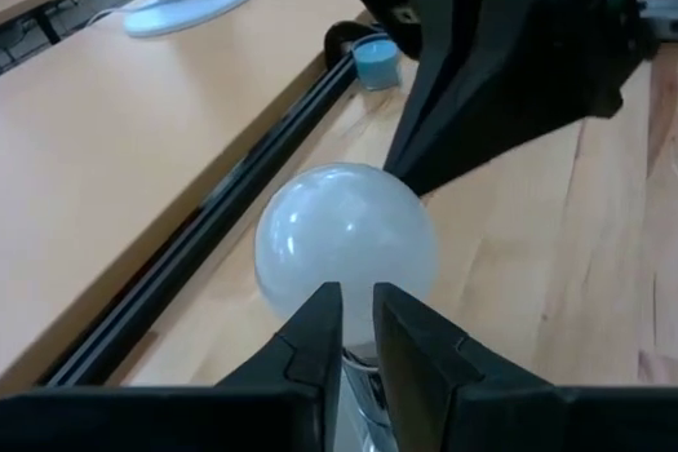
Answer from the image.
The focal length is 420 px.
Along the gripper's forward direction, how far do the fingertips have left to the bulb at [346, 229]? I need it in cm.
1.4 centimeters
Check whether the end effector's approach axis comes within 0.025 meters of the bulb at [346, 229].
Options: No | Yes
Yes
